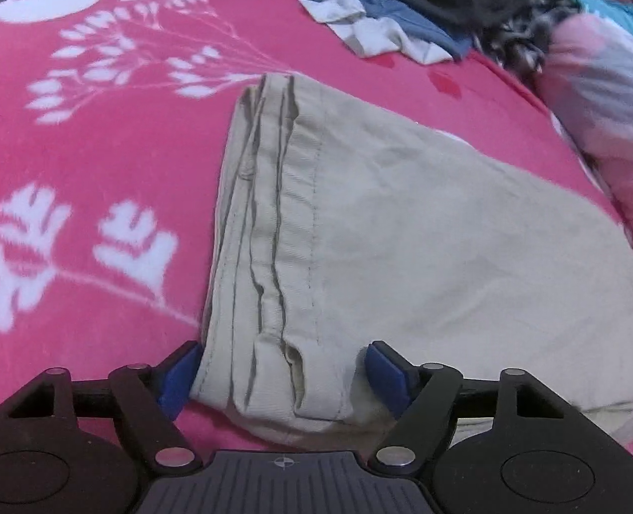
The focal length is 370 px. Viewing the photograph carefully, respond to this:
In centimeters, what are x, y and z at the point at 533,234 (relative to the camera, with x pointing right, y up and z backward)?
(16.7, 1.8, -25.1)

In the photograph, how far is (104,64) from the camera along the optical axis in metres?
0.187

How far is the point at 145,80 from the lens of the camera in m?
0.194

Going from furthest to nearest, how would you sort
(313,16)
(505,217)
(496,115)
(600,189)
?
(600,189), (496,115), (313,16), (505,217)

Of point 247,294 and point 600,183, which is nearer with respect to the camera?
point 247,294

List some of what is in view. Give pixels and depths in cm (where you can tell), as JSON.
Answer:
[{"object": "pink flowered bedspread", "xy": [35, 143], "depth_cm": 14.4}, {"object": "pink quilt", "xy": [624, 108]}]

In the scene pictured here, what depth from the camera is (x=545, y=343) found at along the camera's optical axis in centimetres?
20.7

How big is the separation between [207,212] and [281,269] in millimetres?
49

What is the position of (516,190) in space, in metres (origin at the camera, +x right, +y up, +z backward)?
(0.159, 0.052, -0.261)

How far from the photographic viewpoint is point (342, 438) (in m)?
0.130

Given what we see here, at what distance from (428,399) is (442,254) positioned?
0.400ft

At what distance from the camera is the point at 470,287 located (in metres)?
0.195

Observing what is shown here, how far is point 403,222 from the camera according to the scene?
0.186 meters

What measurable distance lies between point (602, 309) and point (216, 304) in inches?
12.70

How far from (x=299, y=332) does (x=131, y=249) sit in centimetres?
7.9

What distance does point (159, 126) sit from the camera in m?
0.181

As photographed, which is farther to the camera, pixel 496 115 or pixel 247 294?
pixel 496 115

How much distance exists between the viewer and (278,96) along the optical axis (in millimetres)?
177
